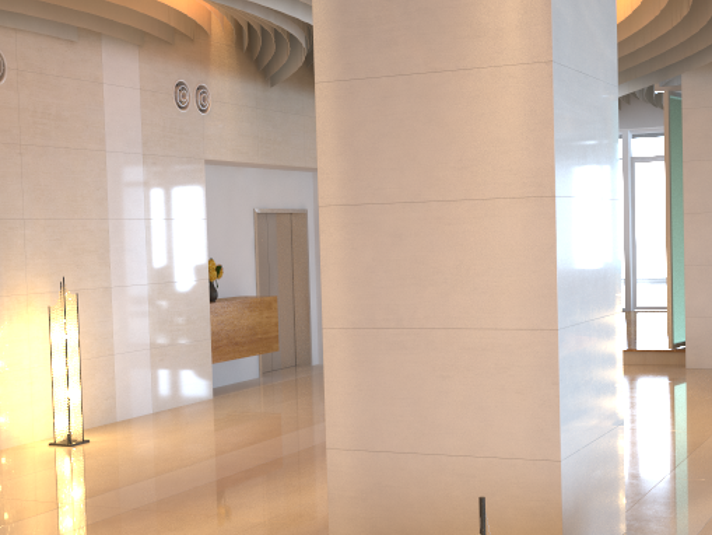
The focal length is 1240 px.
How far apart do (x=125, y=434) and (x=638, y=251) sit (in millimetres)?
14005

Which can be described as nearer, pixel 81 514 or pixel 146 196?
pixel 81 514

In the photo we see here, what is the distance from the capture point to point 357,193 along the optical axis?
20.5ft

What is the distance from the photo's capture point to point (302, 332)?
16.7 m

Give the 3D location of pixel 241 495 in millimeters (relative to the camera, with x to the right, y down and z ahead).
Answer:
(-774, 1534, 8324)

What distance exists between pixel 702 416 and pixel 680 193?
5.16m

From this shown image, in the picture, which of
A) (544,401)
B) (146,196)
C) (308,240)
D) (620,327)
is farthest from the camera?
(308,240)

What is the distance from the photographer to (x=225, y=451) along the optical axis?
10.1 metres

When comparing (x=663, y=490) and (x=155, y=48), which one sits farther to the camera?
(x=155, y=48)

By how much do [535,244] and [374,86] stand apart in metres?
1.14

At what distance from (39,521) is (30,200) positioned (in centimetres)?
396

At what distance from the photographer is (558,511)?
5.86 metres

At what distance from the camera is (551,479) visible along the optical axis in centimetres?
587

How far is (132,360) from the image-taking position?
12.2 meters

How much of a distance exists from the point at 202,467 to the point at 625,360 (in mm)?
7773

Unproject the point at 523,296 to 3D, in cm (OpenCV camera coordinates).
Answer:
(80, 14, 590)

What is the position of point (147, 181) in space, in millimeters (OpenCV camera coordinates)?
(-2095, -862, 12491)

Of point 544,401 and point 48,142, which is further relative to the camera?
point 48,142

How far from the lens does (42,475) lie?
9.25 m

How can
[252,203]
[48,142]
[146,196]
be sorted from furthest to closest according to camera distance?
[252,203], [146,196], [48,142]

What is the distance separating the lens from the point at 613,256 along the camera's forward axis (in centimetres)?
679

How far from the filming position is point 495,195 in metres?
5.94

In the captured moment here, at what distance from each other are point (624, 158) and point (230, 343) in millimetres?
11286
